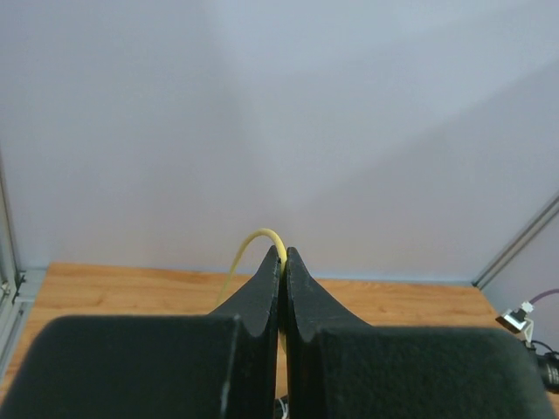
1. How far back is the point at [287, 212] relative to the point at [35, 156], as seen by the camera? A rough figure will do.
19 centimetres
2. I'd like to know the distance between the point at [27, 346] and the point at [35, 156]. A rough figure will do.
28 centimetres
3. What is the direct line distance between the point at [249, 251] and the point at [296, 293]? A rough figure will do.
64 centimetres
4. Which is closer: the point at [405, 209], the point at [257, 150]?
The point at [257, 150]
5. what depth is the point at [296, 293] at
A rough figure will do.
10 centimetres
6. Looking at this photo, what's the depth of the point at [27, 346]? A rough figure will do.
50 centimetres
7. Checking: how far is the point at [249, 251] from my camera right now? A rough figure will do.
73 centimetres
